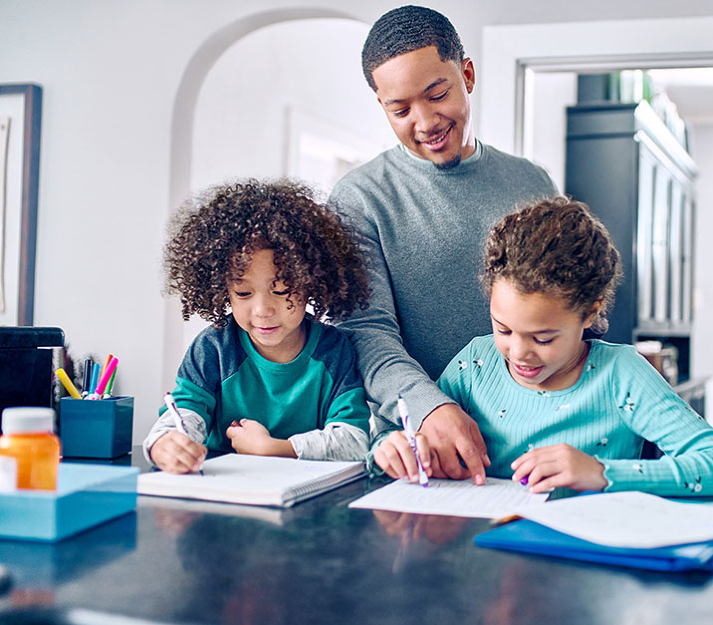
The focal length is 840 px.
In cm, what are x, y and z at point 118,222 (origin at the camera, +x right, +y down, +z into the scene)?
(-86, -32, 303)

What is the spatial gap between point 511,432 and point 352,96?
3.47 meters

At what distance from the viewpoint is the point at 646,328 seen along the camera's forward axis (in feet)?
15.0

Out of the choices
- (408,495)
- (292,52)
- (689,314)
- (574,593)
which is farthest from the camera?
(689,314)

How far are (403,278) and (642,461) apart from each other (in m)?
0.61

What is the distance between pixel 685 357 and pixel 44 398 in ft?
18.0

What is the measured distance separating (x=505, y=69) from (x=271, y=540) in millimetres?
2129

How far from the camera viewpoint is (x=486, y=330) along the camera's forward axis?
5.23 ft

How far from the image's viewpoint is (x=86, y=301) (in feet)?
10.0

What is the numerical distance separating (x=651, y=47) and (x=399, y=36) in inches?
54.7

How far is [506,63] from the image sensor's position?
263cm

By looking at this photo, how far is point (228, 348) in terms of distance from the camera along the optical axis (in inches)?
56.1

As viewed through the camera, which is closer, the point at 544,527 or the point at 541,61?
the point at 544,527

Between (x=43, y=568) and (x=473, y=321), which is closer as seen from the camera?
(x=43, y=568)

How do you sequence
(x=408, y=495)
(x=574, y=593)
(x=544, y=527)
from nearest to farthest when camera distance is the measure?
1. (x=574, y=593)
2. (x=544, y=527)
3. (x=408, y=495)

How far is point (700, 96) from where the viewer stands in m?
6.30

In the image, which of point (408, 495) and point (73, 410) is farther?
point (73, 410)

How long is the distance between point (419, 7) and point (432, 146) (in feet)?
0.80

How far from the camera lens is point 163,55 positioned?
299cm

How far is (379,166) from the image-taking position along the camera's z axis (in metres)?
1.66

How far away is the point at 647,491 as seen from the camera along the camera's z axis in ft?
3.50

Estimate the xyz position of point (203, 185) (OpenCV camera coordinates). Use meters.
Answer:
(-0.59, -0.49, 3.24)

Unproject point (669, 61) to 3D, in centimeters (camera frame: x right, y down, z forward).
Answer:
(95, -76, 256)
